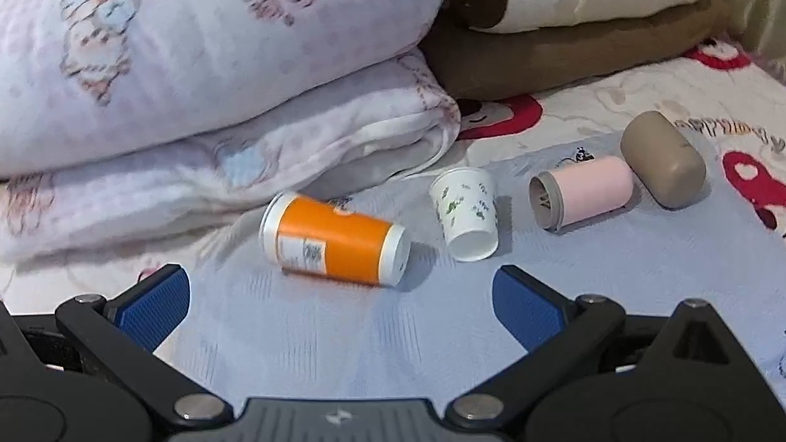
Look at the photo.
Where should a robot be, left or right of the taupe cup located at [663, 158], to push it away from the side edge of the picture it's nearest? right
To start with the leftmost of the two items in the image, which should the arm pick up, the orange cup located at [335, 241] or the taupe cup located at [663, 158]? the orange cup
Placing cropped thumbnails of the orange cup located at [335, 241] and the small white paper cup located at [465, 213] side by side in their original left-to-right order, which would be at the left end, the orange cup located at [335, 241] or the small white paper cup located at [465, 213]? the orange cup
